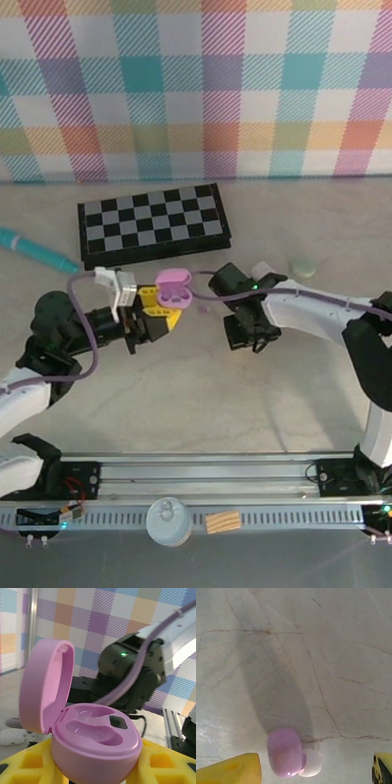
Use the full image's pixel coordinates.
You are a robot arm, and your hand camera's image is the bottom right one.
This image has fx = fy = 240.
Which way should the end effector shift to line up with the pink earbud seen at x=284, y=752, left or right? left
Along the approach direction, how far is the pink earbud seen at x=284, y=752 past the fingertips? 6 mm
